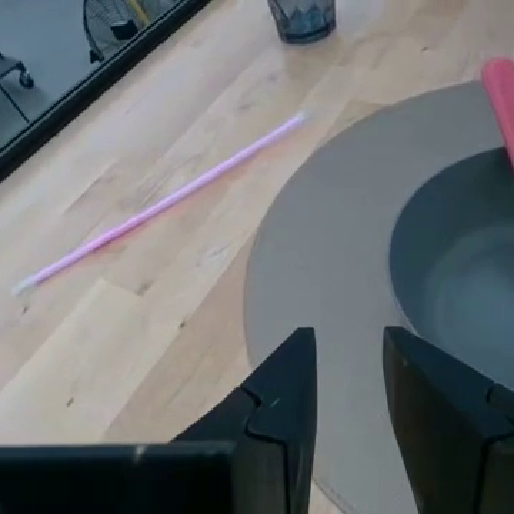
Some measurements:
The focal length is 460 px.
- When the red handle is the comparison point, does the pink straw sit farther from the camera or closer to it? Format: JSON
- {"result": "farther"}
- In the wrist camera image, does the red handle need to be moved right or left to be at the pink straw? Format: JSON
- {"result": "left"}
